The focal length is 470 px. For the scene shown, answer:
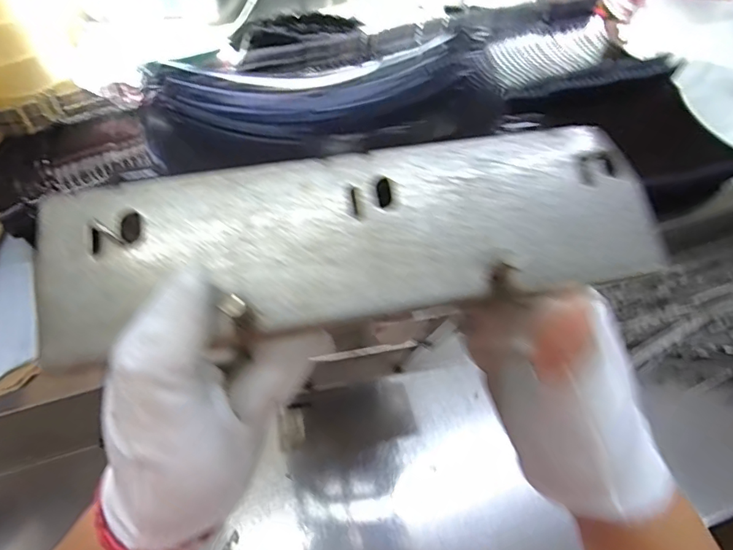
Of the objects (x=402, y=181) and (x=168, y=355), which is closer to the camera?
(x=168, y=355)

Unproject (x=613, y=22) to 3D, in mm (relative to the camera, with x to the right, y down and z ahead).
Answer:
(436, -446, 836)

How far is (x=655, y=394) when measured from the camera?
0.63 metres

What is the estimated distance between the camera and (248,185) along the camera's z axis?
6.51 inches

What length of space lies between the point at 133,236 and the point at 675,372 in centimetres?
68.2

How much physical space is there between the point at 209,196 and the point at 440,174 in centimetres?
8.2

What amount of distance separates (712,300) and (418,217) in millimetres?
632

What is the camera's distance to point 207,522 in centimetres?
18.3

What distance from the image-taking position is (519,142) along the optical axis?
6.94 inches

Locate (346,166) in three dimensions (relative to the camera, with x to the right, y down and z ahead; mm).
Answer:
(-7, -39, 170)

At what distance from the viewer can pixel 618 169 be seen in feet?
0.59

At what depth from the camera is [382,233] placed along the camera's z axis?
163 millimetres

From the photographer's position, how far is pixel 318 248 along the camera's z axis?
0.16 meters

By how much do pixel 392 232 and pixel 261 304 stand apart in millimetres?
50

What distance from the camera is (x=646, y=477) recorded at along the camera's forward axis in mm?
176

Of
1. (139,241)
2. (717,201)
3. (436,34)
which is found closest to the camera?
(139,241)

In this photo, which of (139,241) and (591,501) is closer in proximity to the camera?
(139,241)

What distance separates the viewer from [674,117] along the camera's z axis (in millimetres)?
620

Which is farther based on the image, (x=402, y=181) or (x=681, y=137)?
(x=681, y=137)

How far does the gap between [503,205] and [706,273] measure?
24.19 inches

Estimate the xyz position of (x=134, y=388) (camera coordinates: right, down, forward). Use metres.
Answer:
(-0.065, 0.032, 0.133)

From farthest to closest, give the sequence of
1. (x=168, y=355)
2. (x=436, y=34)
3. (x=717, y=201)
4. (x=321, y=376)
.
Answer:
(x=436, y=34), (x=717, y=201), (x=321, y=376), (x=168, y=355)

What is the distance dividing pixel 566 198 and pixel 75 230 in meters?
0.17
